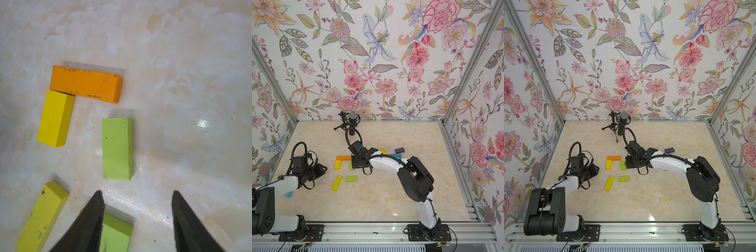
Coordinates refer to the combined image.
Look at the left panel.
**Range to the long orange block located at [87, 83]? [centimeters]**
16.0 centimeters.

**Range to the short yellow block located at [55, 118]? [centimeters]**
17.3 centimeters.

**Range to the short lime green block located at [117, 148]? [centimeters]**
14.6 centimeters.

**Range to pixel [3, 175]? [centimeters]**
22.1 centimeters.

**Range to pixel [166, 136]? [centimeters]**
14.4 centimeters.

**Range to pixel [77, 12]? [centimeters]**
18.3 centimeters.

